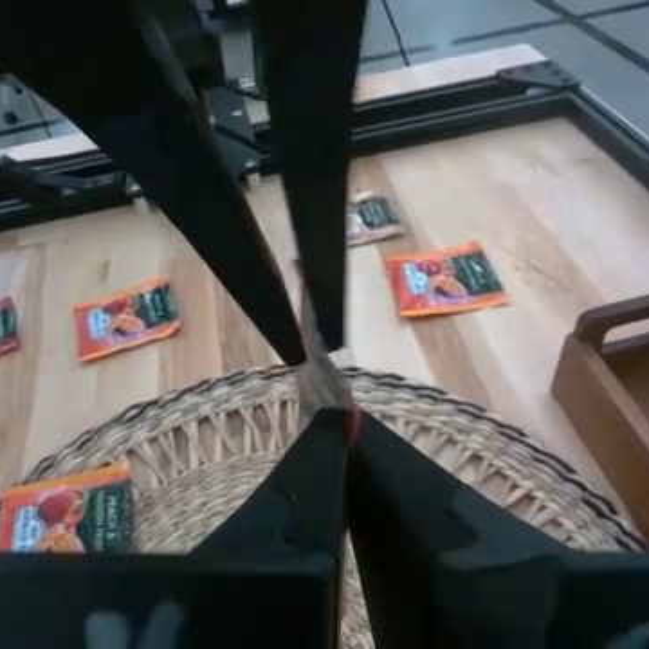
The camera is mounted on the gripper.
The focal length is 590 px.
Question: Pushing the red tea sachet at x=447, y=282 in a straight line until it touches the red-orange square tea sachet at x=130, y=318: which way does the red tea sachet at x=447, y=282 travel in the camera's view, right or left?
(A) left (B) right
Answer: A

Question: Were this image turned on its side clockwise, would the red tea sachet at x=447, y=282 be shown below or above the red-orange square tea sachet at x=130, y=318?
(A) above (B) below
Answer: B

